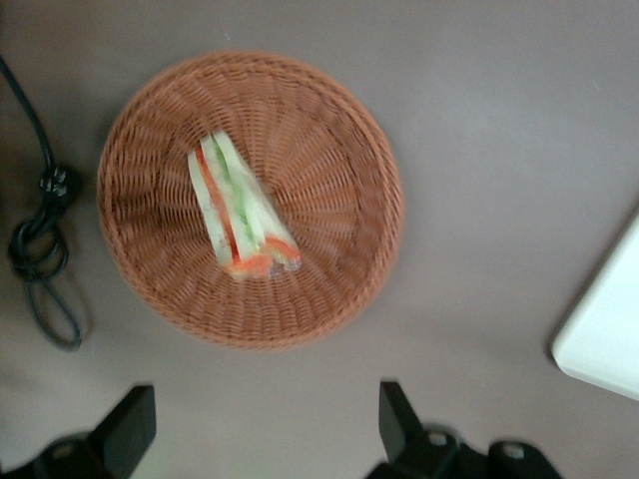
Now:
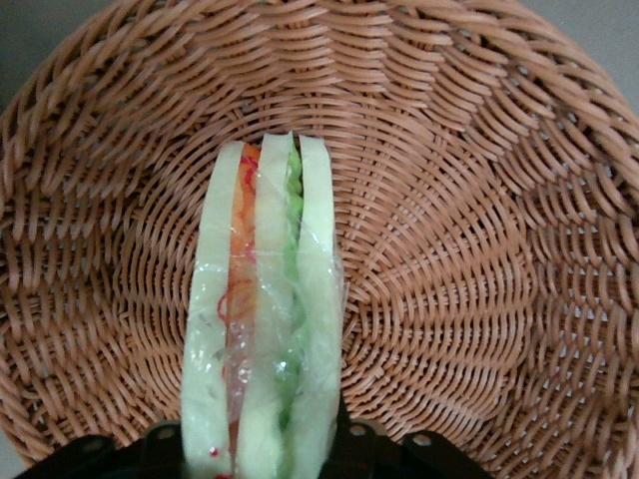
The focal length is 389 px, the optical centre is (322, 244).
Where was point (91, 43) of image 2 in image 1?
[120, 130]
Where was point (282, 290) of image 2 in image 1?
[222, 188]
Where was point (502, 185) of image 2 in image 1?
[309, 115]
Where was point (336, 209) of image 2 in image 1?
[244, 156]
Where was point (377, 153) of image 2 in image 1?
[250, 124]
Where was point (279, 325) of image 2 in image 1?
[224, 199]
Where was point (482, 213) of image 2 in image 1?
[306, 131]
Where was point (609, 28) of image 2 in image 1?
[322, 31]
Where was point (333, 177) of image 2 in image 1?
[236, 143]
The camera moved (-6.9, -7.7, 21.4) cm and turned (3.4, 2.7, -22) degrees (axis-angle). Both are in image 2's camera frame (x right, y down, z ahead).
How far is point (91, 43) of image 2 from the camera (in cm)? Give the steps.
Match in image 1: (120, 130)
Lens distortion: small
With the camera's turn undone = (120, 130) rotated by (-3.4, -2.7, 22) degrees = (155, 81)
Shift in x = 155 - 91 = 64 px
Pixels from centre = 155 - 322 = -167 px
Depth = (focal length · move right - pixels from centre · move ahead) / shift = (389 · (-6.9) - (-167) · 21.4) / 64 = (-2684.1 - (-3573.8)) / 64 = 889.7 / 64 = 13.9 cm
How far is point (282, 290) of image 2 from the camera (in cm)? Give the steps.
Match in image 1: (222, 188)
Lens distortion: small
With the camera's turn undone = (222, 188) rotated by (-3.4, -2.7, 22) degrees = (228, 173)
Shift in y = 173 - 290 = -117 px
Pixels from centre = 173 - 244 = -71 px
Depth = (focal length · move down - pixels from centre · move ahead) / shift = (389 · (-7.7) - (-71) · 21.4) / (-117) = (-2995.3 - (-1519.4)) / (-117) = -1475.9 / (-117) = 12.6 cm
